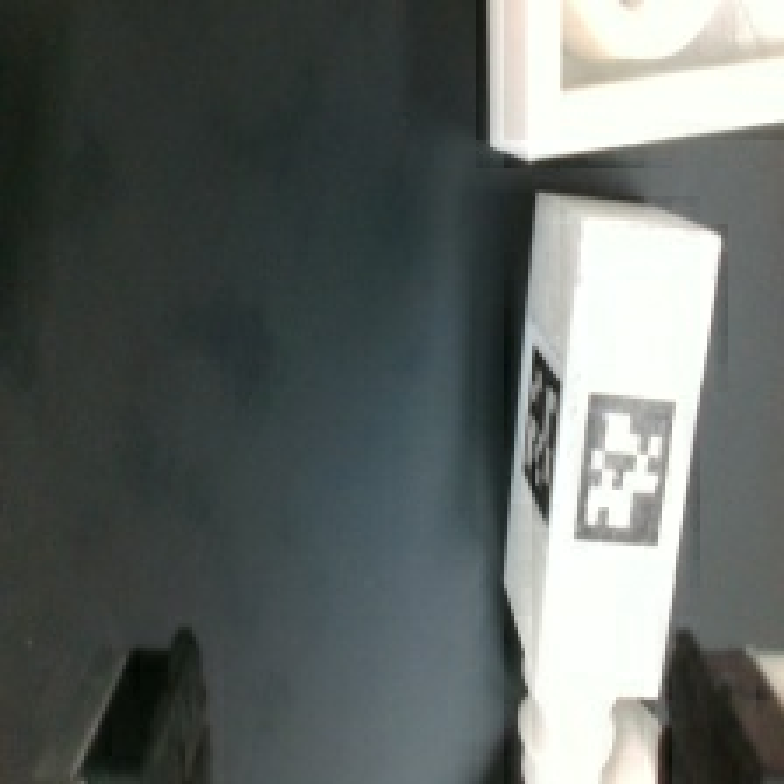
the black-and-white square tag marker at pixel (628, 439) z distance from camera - 0.124 meters
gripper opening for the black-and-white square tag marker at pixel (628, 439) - 0.019 meters
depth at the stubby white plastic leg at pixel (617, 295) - 0.118 meters
